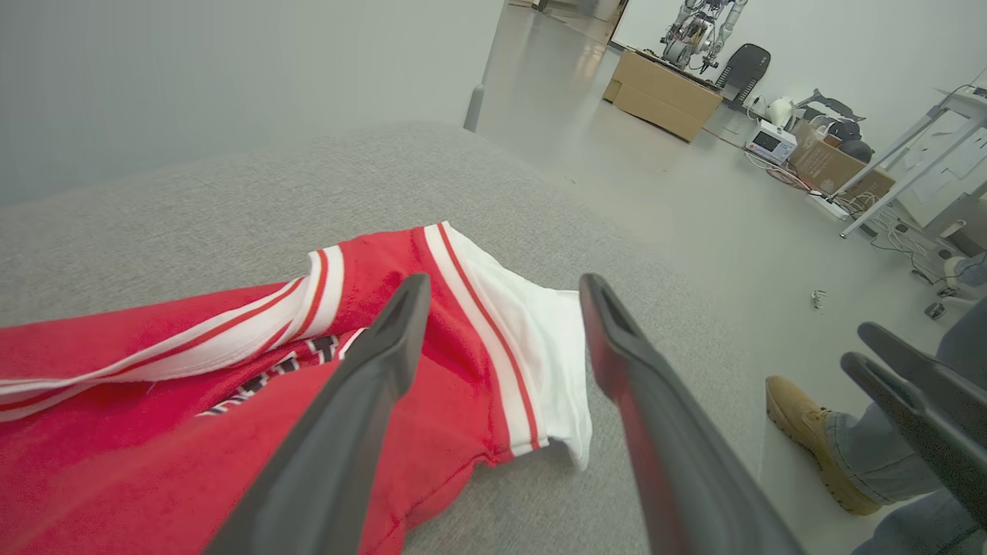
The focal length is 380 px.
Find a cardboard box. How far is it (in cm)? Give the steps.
Position in the image: (649, 89)
Edges: (614, 73), (707, 118)
Span in the image = √((707 − 614)² + (118 − 73)²) = 103 px
True span ≈ 61.5 cm
Distance = focal length × true span / span in the image = 380 × 61.5 / 103 = 226.9 cm
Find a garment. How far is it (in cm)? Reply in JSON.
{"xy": [156, 394], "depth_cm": 14.8}
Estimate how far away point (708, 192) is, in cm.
182.3
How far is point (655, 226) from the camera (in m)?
1.419
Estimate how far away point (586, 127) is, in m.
1.970
